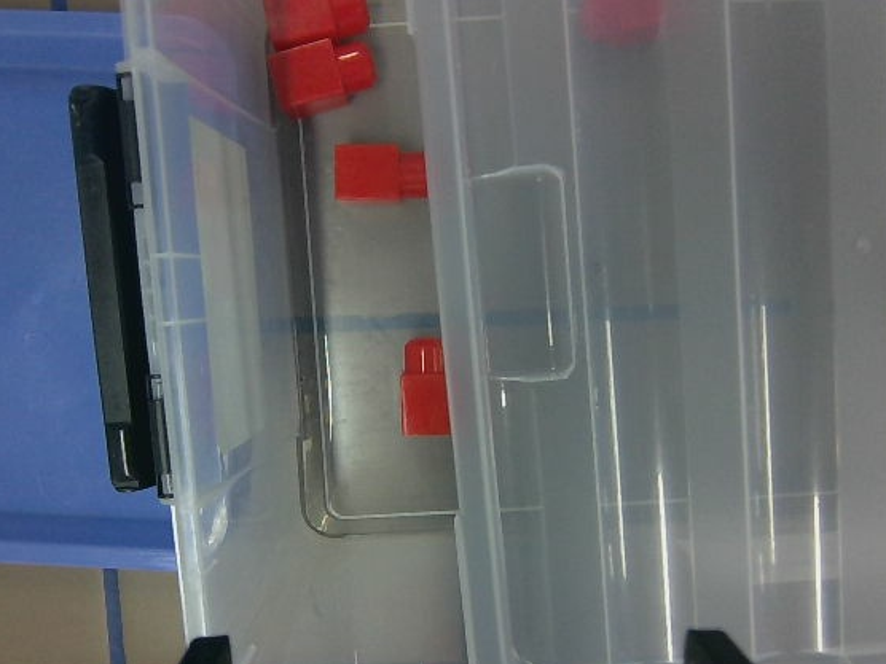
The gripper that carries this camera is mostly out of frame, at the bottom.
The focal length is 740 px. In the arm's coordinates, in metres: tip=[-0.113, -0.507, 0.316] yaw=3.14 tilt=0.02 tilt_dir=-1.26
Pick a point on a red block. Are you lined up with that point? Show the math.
Red block: pixel (419, 386)
Where the gripper would land: (424, 438)
Offset right in the picture ~ -0.002 m
Offset up in the picture ~ 0.031 m
Picture right, in the arm's axes = (cos(yaw), sin(yaw)) = (cos(3.14), sin(3.14)) = (-1.000, 0.002)
Picture up, in the arm's axes = (-sin(yaw), cos(yaw)) = (-0.002, -1.000)
Move = offset right * picture right + offset up * picture up = -0.002 * (-1.000, 0.002) + 0.031 * (-0.002, -1.000) = (0.002, -0.031) m
Target = tip + move = (-0.113, -0.507) + (0.002, -0.031) = (-0.111, -0.538) m
Distance to move = sqrt(0.002**2 + (-0.031)**2) = 0.031 m
Lined up (within 0.02 m)? 0.031 >= 0.02, so no
